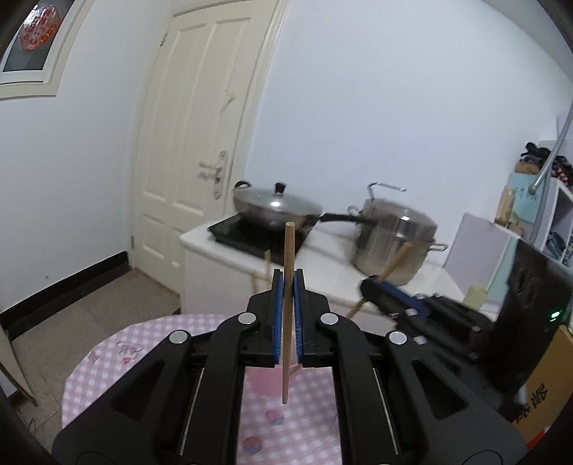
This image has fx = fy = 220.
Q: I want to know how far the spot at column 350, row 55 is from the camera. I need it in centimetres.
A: Depth: 77.4 centimetres.
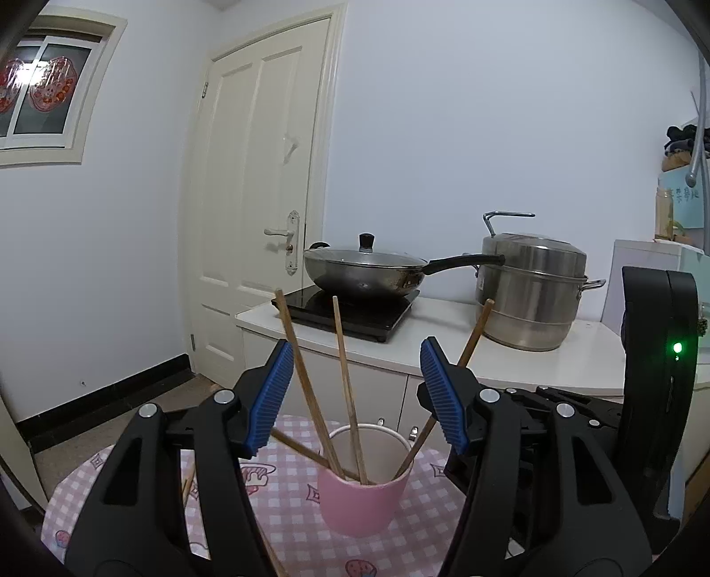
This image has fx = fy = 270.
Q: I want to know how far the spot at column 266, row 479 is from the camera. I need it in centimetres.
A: Depth: 24.0 centimetres.
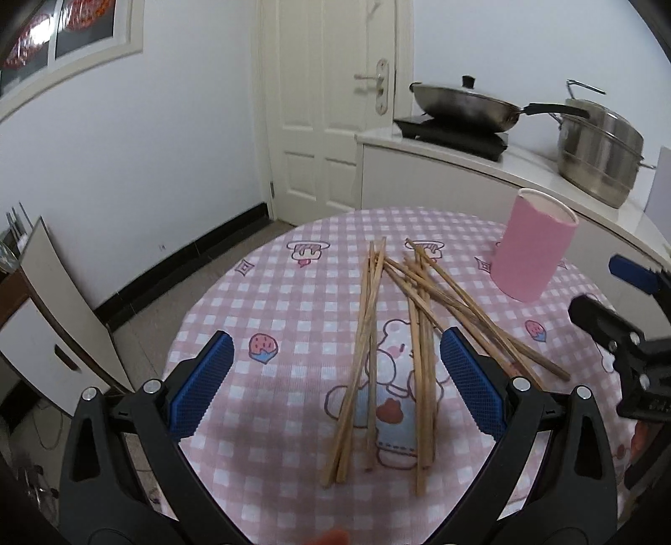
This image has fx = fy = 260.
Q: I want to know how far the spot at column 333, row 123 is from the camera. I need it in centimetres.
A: Depth: 113.1 centimetres.
